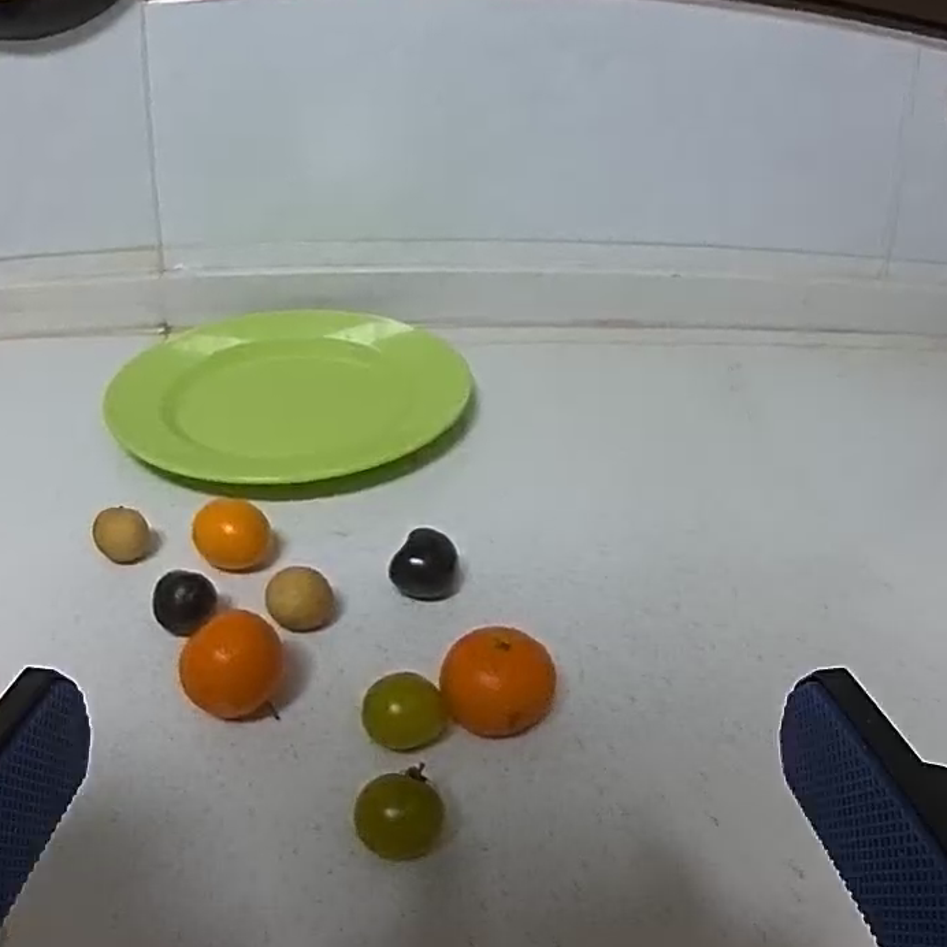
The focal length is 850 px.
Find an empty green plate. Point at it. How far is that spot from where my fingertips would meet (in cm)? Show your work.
Where the fingertips would meet: at (441, 654), depth ≈ 12.9 cm
Empty green plate: at (290, 396), depth ≈ 50.8 cm
Forward = object depth − fingertip depth = 50.8 − 12.9 = 37.9 cm
Right of the fingertips ≈ -8.8 cm
Down from the fingertips ≈ -5.2 cm
Distance = √(forward² + right² + down²) = √(37.9² + (-8.8)² + (-5.2)²) = 39.3 cm
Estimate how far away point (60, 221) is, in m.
0.578
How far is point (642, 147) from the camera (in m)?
0.571
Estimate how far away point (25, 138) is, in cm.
54.5
